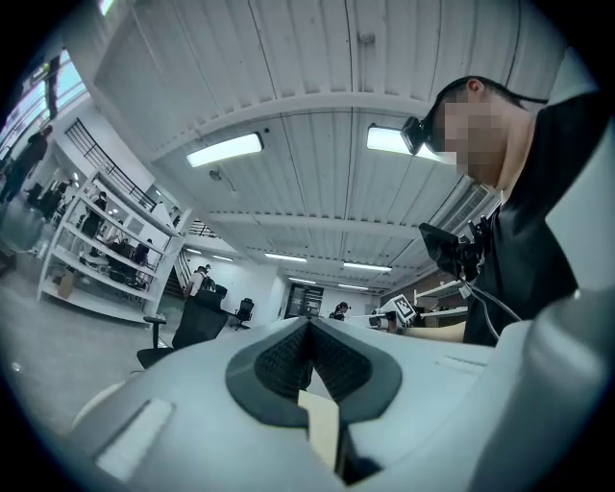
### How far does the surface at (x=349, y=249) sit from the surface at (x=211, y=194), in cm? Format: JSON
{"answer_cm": 347.9}

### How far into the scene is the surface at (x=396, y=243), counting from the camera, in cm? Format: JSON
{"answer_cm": 296.0}

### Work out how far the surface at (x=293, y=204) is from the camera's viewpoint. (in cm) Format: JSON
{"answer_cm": 253.7}

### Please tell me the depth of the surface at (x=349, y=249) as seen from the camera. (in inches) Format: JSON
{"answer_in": 145.1}

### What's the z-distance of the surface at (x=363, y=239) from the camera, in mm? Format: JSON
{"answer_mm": 3129}

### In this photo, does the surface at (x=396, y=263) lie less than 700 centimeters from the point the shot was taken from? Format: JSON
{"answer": true}

